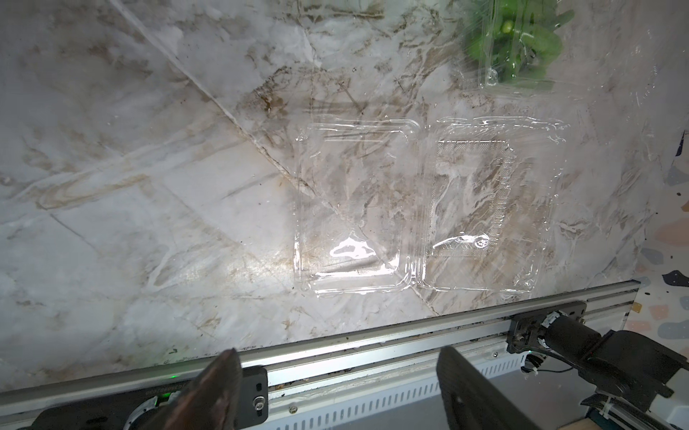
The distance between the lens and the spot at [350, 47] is 23cm.
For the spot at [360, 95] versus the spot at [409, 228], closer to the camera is the spot at [360, 95].
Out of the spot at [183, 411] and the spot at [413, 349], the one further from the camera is the spot at [413, 349].
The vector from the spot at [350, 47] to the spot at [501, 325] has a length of 46cm.
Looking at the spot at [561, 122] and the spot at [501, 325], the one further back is the spot at [501, 325].
